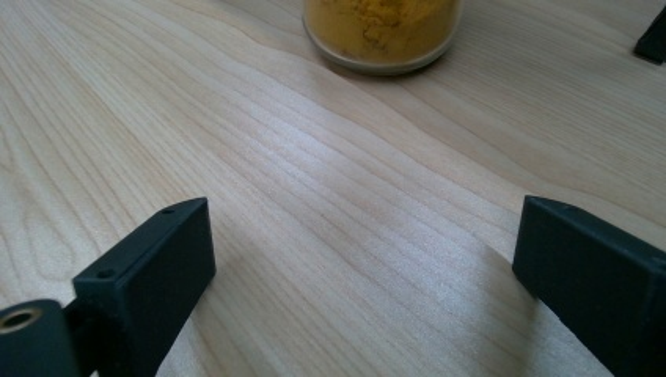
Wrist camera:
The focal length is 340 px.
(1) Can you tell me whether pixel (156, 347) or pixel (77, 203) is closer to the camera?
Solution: Pixel (156, 347) is nearer.
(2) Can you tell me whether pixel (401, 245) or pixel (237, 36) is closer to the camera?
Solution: Pixel (401, 245) is nearer.
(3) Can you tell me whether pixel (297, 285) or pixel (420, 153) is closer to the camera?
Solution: Pixel (297, 285) is nearer.
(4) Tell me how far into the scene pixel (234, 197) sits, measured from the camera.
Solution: It's 15.3 centimeters away.
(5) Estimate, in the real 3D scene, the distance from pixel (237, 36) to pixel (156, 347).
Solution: It comes to 20.0 centimeters.
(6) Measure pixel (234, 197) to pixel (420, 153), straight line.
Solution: I'd say 9.0 centimeters.
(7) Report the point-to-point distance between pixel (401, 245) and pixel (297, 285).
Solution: I'd say 4.5 centimeters.
